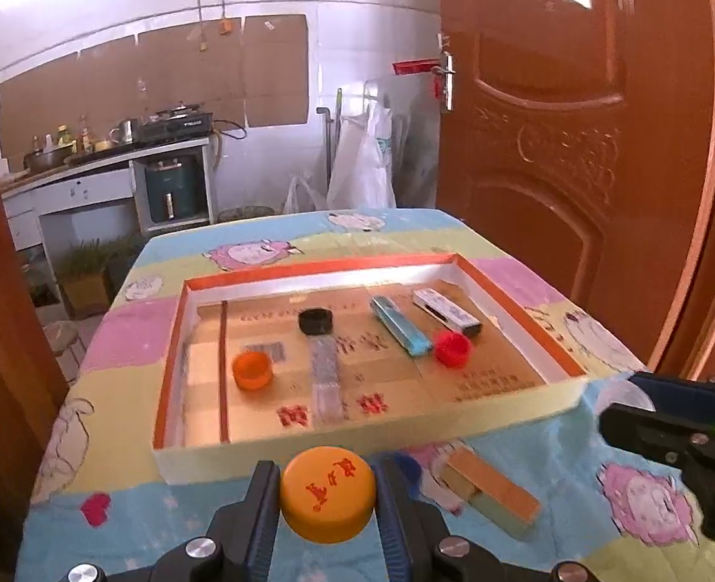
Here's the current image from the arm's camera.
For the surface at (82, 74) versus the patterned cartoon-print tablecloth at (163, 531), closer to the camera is the patterned cartoon-print tablecloth at (163, 531).
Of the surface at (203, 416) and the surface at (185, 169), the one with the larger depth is the surface at (185, 169).
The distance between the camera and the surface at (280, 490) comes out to 10.3 cm.
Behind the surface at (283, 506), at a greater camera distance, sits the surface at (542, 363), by 20.8 cm.
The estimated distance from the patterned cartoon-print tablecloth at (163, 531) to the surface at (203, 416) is 9.2 cm.
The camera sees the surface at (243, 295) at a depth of 39.8 cm.
